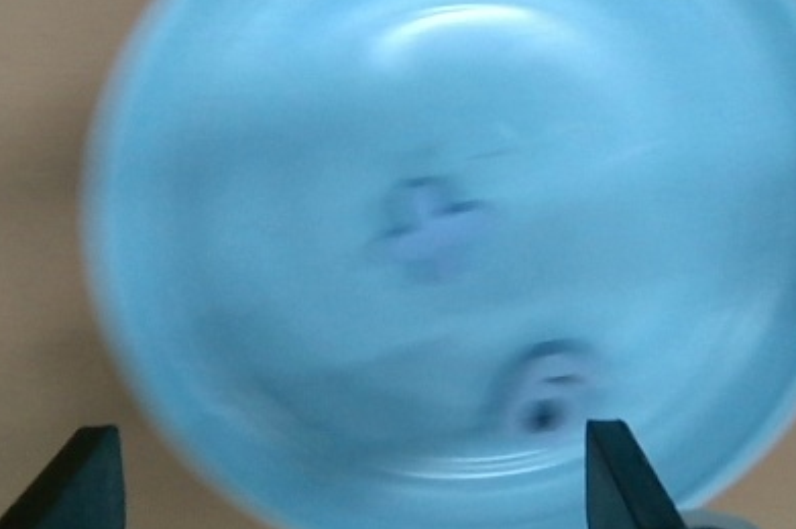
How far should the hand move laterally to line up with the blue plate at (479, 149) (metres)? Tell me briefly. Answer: 0.031 m to the right, approximately.
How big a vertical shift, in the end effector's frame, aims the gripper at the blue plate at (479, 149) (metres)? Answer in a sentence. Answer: Offset is 0.054 m up.
